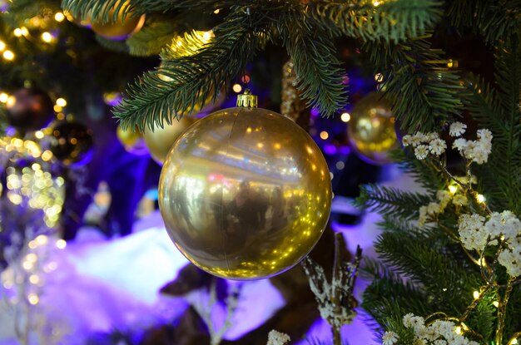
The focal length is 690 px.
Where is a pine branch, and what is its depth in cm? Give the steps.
Position in the image: (192, 74)
Endpoints: (122, 124), (264, 26)
Apparent span = √((264 − 122)² + (124 − 26)²) = 173 px
True span ≈ 12.9 cm
Distance = focal length × true span ÷ apparent span = 690 × 12.9 ÷ 173 = 51.5 cm
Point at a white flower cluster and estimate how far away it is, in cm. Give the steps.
Position in the image: (458, 144)
Endpoints: (402, 142), (491, 145)
Apparent span = √((491 − 402)² + (145 − 142)²) = 89 px
True span ≈ 6.8 cm
Distance = focal length × true span ÷ apparent span = 690 × 6.8 ÷ 89 = 52.7 cm
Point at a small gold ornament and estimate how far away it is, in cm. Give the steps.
Position in the image: (245, 192)
Endpoints: (244, 278), (247, 91)
Apparent span = √((247 − 244)² + (278 − 91)²) = 187 px
True span ≈ 13.6 cm
Distance = focal length × true span ÷ apparent span = 690 × 13.6 ÷ 187 = 50.2 cm
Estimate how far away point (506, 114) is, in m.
0.635
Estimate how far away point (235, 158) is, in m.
0.490
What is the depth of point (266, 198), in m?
0.489
